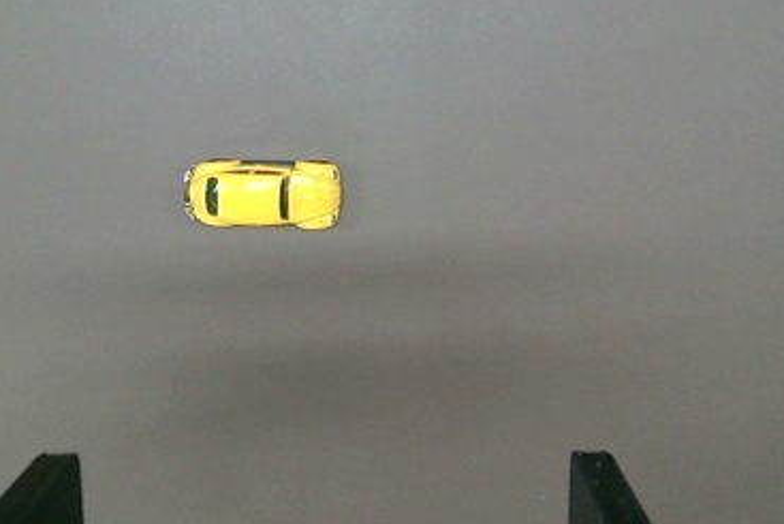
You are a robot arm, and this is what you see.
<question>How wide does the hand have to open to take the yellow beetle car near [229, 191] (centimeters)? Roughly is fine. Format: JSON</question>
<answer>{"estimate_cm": 5}</answer>
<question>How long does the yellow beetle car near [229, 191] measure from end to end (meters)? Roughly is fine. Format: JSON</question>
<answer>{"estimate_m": 0.11}</answer>
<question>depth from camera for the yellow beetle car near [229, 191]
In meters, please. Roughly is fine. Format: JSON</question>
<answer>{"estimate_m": 0.57}</answer>
